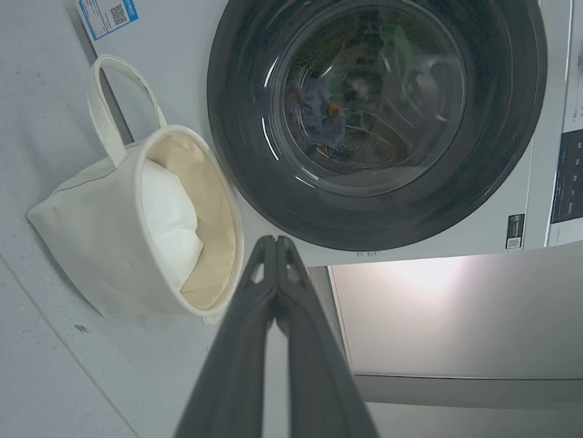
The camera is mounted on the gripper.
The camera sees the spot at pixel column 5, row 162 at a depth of thirty-nine centimetres.
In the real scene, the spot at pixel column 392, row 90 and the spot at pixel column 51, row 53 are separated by fifty-seven centimetres, point to point.
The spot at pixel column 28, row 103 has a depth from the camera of forty-two centimetres.
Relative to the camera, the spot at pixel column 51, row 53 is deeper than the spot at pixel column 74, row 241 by eight centimetres.
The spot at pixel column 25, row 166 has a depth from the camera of forty-one centimetres.
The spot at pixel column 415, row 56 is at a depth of forty-four centimetres.
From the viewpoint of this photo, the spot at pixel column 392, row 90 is forty-seven centimetres away.
